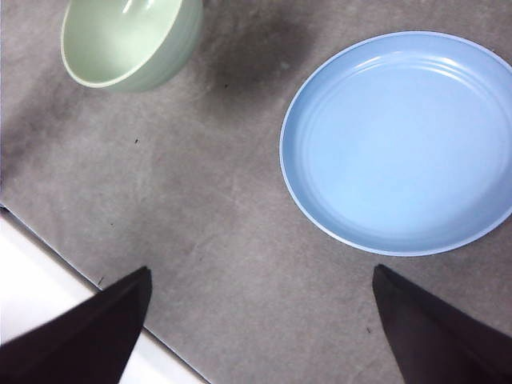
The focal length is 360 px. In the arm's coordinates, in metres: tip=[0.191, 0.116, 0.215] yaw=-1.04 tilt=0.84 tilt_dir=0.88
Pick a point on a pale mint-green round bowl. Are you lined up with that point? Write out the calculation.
Pale mint-green round bowl: at (126, 46)
Going straight down, the gripper lands at: (347, 316)
Gap right in the picture ≈ -0.166 m
Gap up in the picture ≈ 0.232 m
Picture right, in the arm's axes = (cos(yaw), sin(yaw)) = (cos(-1.04), sin(-1.04)) = (0.506, -0.862)
Picture up, in the arm's axes = (-sin(yaw), cos(yaw)) = (0.862, 0.506)
Move = gap right × picture right + gap up × picture up = -0.166 × (0.506, -0.862) + 0.232 × (0.862, 0.506) = (0.116, 0.260) m
New position = tip + move = (0.191, 0.116) + (0.116, 0.260) = (0.307, 0.376) m
Length of the move = √(0.116² + 0.260²) = 0.285 m
Lined up (within 0.02 m)? 0.285 ≥ 0.02, so no
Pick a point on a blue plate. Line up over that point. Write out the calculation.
Blue plate: at (397, 131)
Going straight down, the gripper lands at: (347, 316)
Gap right in the picture ≈ 0.058 m
Gap up in the picture ≈ 0.152 m
Picture right, in the arm's axes = (cos(yaw), sin(yaw)) = (cos(-1.04), sin(-1.04)) = (0.506, -0.862)
Picture up, in the arm's axes = (-sin(yaw), cos(yaw)) = (0.862, 0.506)
Move = gap right × picture right + gap up × picture up = 0.058 × (0.506, -0.862) + 0.152 × (0.862, 0.506) = (0.160, 0.027) m
New position = tip + move = (0.191, 0.116) + (0.160, 0.027) = (0.351, 0.143) m
Length of the move = √(0.160² + 0.027²) = 0.162 m
Already lined up (within 0.02 m)? 0.162 ≥ 0.02, so no
